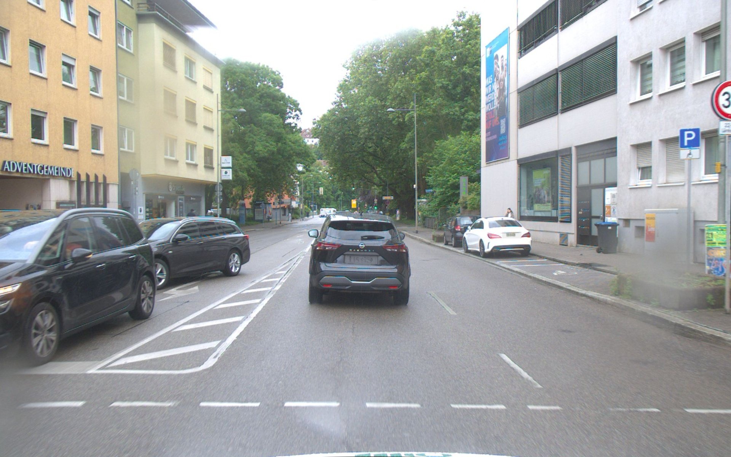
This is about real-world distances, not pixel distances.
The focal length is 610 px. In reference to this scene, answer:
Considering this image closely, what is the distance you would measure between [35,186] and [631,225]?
26.0m

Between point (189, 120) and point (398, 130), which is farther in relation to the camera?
point (398, 130)

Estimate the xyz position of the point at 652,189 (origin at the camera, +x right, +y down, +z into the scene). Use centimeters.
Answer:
(915, -111, 2000)

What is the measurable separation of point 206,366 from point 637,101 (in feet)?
60.4

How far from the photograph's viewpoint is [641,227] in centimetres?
2104

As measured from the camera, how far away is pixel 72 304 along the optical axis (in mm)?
6625

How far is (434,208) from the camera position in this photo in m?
57.3

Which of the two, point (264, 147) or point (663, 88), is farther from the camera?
point (264, 147)

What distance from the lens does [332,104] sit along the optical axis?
233 ft

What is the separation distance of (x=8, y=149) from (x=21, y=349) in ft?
76.5

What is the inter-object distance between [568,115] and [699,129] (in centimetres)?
1307

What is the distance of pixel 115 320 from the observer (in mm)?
8318

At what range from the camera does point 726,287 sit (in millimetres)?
11215

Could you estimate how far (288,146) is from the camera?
65909mm

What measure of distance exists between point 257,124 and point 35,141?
142ft

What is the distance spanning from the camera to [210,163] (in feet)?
158

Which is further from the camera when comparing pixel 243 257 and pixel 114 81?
pixel 114 81

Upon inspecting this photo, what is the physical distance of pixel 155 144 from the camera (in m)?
37.9

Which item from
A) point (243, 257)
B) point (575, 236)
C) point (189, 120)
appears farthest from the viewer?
point (189, 120)

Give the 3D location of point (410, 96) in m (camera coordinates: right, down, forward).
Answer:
(4.18, -13.07, 65.46)

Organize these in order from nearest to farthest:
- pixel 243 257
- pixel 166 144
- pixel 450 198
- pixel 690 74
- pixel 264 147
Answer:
1. pixel 243 257
2. pixel 690 74
3. pixel 166 144
4. pixel 450 198
5. pixel 264 147

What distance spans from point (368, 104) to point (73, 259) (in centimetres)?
5994

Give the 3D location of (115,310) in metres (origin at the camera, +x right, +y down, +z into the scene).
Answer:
(-3.38, 1.08, 8.11)
